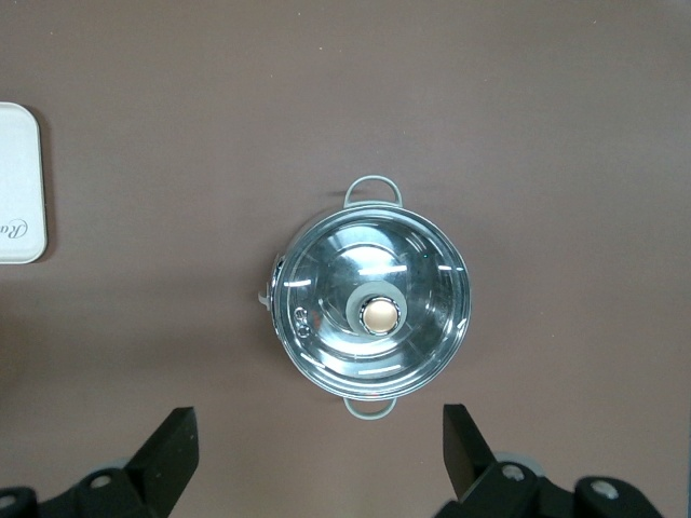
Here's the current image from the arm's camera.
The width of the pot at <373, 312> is 23.9 centimeters.
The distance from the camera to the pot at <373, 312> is 45.3 centimeters.
